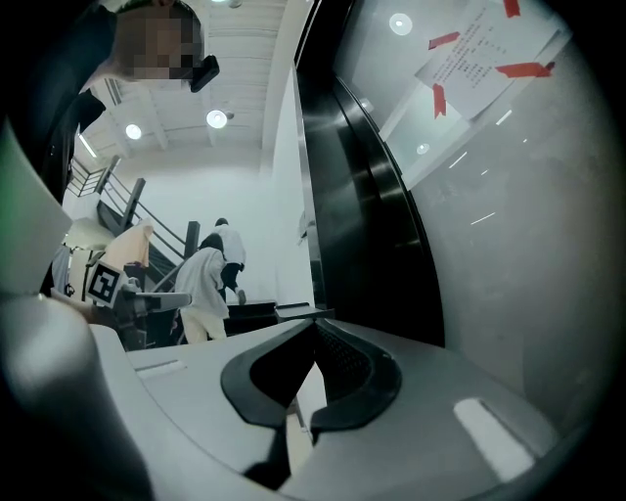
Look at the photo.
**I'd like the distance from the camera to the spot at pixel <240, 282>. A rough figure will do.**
Depth: 307 centimeters.

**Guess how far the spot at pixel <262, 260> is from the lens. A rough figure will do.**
The depth is 335 centimeters.

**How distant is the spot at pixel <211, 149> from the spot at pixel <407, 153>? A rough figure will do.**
Looks like 582 centimeters.

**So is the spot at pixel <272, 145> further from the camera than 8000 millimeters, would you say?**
No.

